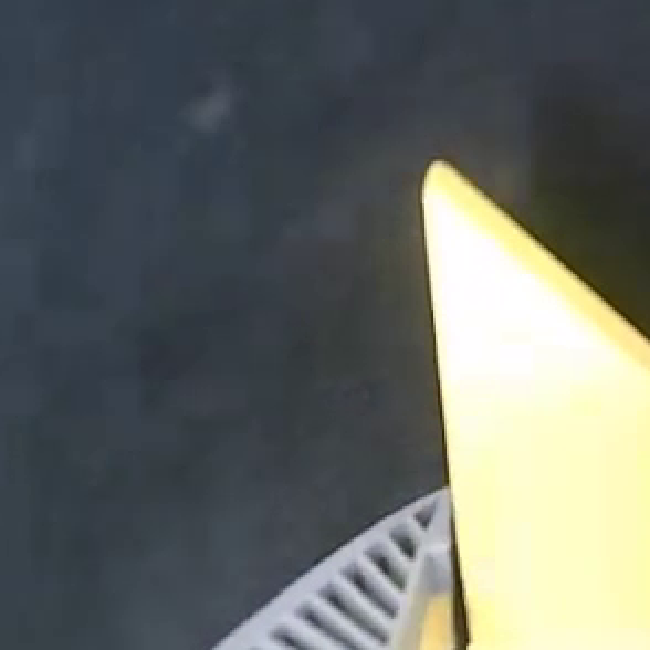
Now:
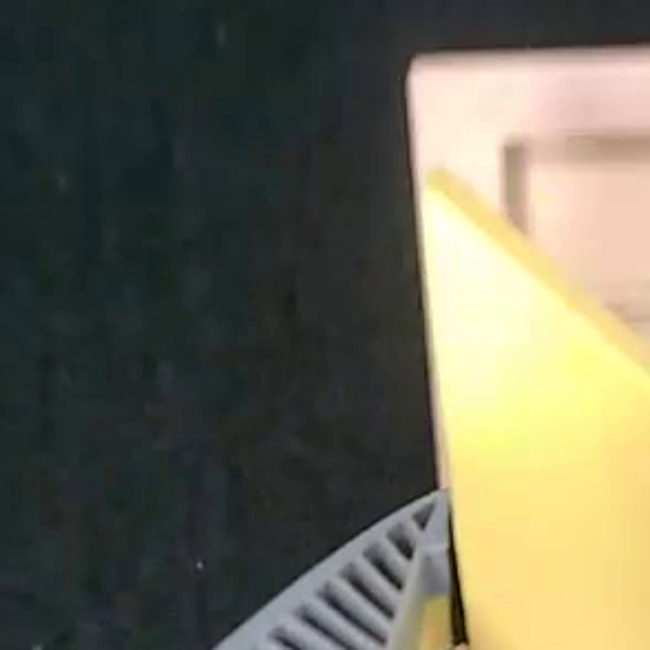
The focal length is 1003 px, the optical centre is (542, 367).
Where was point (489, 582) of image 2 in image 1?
moved
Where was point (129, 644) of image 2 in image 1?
out of view
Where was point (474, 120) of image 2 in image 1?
out of view
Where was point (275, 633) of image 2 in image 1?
on the gripper
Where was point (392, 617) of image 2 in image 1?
on the gripper
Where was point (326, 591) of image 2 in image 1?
on the gripper
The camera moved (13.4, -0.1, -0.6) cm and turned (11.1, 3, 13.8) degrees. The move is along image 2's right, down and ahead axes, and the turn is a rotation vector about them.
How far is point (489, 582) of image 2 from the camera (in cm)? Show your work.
Same point in image 1: it moved, so can't triangulate
Depth by eye ≈ 11.3 cm
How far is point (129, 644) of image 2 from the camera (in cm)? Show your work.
Same point in image 1: out of view, so can't triangulate
Depth by eye ≈ 13.3 cm
